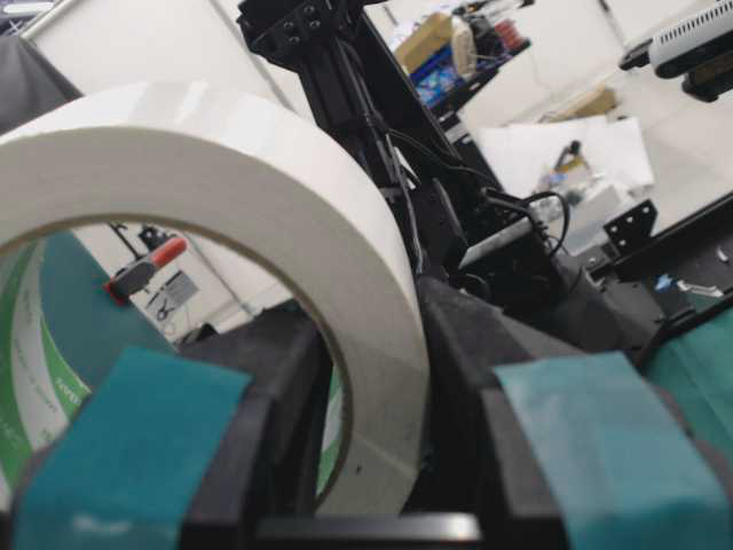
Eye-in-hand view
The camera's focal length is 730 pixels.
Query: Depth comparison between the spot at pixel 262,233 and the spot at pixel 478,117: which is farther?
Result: The spot at pixel 478,117.
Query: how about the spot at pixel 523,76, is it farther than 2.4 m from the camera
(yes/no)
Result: Yes.
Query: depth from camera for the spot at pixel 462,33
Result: About 2.79 m.
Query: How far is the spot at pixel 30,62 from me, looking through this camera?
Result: About 3.37 m.
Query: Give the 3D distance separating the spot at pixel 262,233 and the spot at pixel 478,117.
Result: About 3.95 m.
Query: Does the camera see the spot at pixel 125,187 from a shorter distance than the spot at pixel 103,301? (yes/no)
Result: Yes.
